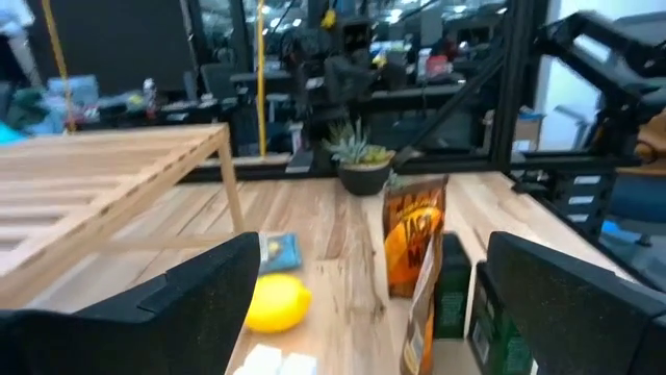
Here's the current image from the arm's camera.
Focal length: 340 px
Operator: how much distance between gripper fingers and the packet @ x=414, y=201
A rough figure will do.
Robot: 10 inches
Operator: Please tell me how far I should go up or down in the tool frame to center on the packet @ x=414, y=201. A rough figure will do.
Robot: 3 inches down
